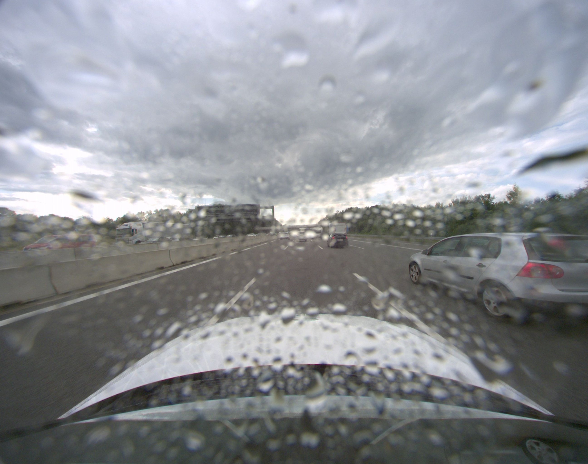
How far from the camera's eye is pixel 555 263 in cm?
278

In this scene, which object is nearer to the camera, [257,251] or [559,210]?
[257,251]

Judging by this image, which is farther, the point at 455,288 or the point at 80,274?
the point at 80,274

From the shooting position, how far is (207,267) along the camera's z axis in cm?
1000

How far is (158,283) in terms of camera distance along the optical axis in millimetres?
6472

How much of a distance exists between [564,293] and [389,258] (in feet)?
32.0

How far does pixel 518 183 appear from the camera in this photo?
1117 inches

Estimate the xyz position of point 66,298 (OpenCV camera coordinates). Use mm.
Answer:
(-5275, 1535, 5004)

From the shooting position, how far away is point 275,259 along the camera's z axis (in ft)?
40.8

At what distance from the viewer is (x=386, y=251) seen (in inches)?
681

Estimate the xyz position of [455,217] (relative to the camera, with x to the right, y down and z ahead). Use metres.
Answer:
(31.32, -2.58, 43.74)

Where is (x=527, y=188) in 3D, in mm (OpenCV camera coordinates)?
(28690, -5221, 27519)

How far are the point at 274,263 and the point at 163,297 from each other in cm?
607

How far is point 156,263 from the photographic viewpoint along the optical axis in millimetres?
9587

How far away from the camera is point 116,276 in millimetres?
7455

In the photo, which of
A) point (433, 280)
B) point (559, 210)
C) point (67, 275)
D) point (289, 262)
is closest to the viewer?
point (433, 280)

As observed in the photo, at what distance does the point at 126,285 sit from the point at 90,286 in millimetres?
1046

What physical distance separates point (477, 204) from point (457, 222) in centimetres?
442

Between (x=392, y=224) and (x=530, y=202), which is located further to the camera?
(x=392, y=224)

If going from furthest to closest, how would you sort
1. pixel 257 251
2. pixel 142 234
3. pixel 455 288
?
pixel 142 234
pixel 257 251
pixel 455 288

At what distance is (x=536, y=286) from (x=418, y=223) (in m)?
52.9

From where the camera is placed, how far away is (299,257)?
13254 mm

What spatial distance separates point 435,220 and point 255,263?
45.2m
